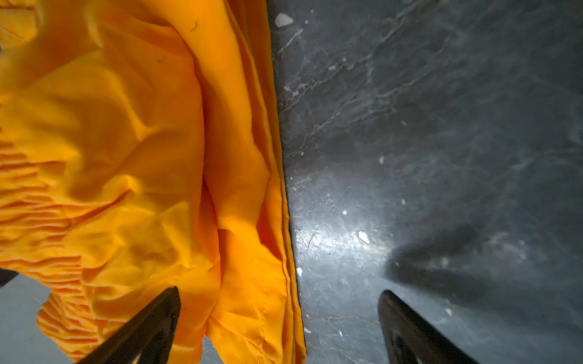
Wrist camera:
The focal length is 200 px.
Query: what depth is pixel x=258, y=281 at
Result: Around 13.5 cm
Query: Guess how far pixel x=215, y=26 is from the lens.
Result: Around 9.0 cm
Query: Please estimate how far pixel x=122, y=63 lies from pixel x=419, y=333.
Result: Around 14.4 cm
Query: Which object, pixel x=122, y=63 or pixel x=320, y=308, has more distance to the camera?
Result: Pixel x=320, y=308
